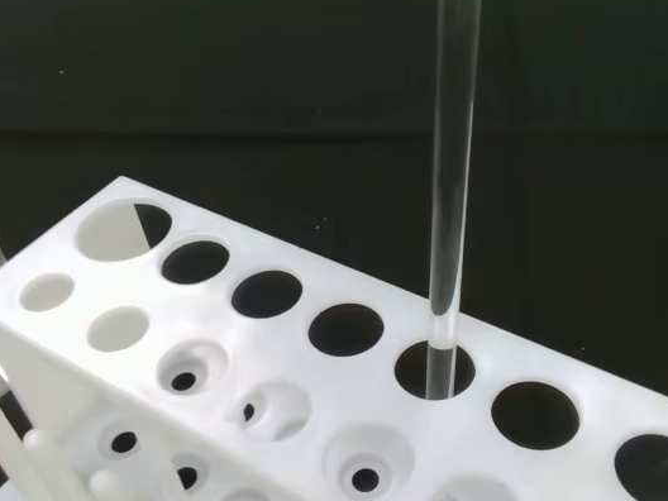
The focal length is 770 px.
How far away does pixel x=218, y=295 sit from the point where this was shot?
=> 9.1 inches.
Looking at this photo, is pixel x=410, y=349 or pixel x=204, y=44 farther from where the picture was taken?
=> Pixel x=204, y=44.
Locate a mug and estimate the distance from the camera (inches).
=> No mug visible.
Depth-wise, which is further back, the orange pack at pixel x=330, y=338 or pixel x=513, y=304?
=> Orange pack not found.
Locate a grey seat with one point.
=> Not found.
Point to a white test tube rack.
=> x=273, y=375
